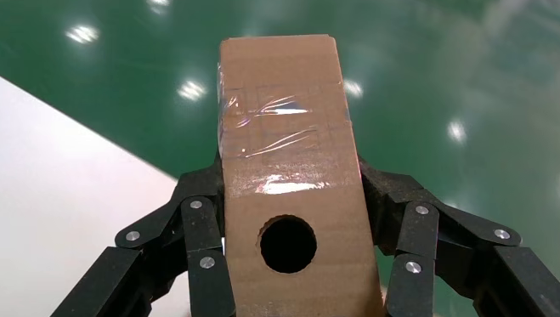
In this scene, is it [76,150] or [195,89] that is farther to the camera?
[195,89]

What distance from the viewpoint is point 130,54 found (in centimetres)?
86.7

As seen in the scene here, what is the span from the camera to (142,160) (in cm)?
70.8

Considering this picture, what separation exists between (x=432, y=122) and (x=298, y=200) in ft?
2.901

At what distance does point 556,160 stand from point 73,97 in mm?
1137

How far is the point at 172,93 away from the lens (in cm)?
82.2

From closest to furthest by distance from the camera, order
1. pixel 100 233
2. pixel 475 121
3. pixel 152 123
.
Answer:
pixel 100 233, pixel 152 123, pixel 475 121

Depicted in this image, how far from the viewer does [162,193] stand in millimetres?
671

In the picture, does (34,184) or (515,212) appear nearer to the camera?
(34,184)

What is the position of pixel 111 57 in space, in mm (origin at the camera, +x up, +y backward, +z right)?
(238, -849, -397)

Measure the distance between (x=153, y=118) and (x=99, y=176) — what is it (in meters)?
0.170

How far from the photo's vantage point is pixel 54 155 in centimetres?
67.3

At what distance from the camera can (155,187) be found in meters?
0.675

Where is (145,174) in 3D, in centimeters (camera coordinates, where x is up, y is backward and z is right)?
(-3.0, -68.8, -25.4)

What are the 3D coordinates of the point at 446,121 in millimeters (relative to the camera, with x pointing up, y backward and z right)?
(91, -936, 413)

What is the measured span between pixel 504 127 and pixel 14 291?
109.4 centimetres

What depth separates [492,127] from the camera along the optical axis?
0.956 metres

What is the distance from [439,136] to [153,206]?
2.211 ft

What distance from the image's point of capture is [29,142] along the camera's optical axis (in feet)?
2.225

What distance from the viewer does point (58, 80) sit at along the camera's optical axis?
781 millimetres

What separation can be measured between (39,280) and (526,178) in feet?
3.315

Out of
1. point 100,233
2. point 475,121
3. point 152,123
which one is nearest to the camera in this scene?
point 100,233
